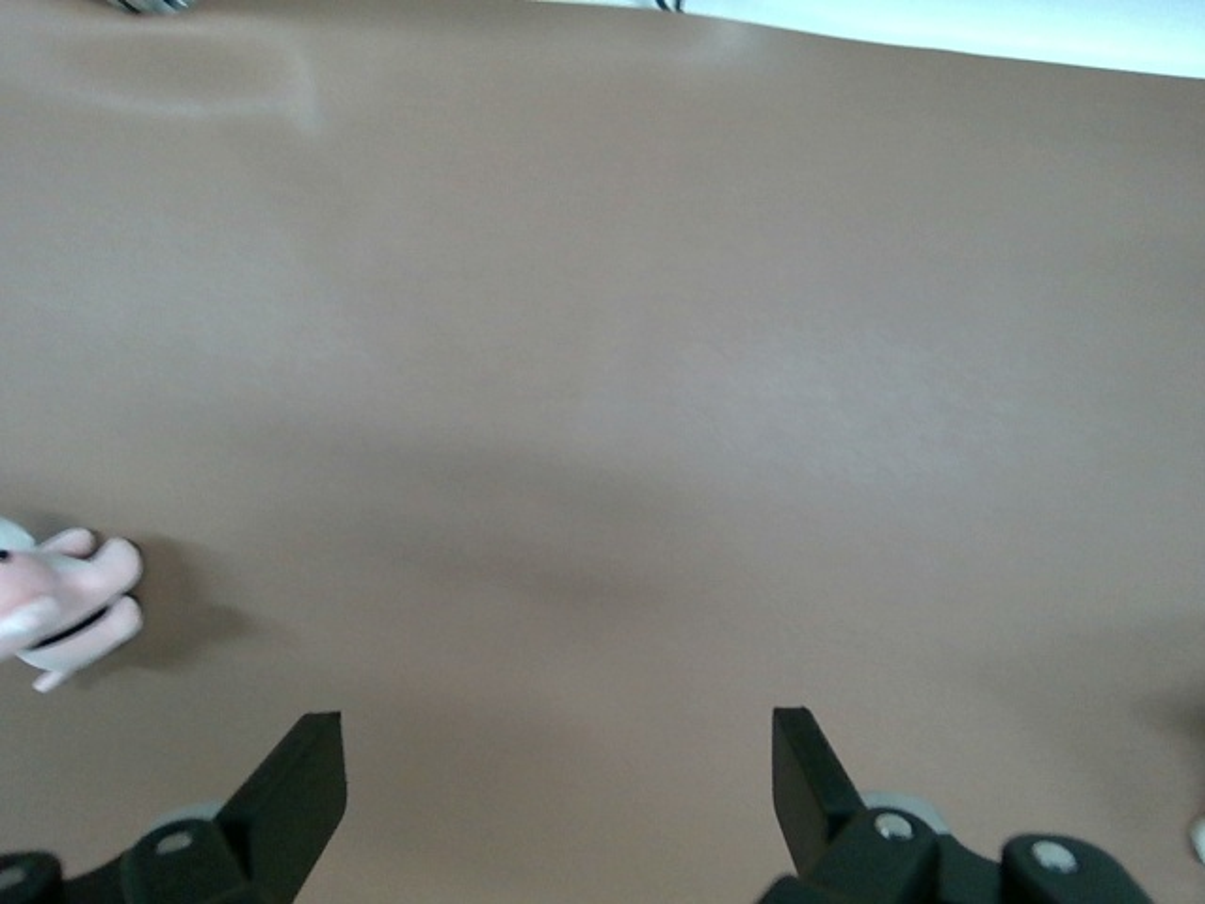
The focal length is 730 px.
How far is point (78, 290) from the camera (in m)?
0.656
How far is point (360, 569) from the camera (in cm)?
62.7
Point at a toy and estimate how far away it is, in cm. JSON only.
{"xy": [68, 611], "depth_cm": 57.2}
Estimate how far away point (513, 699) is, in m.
0.613
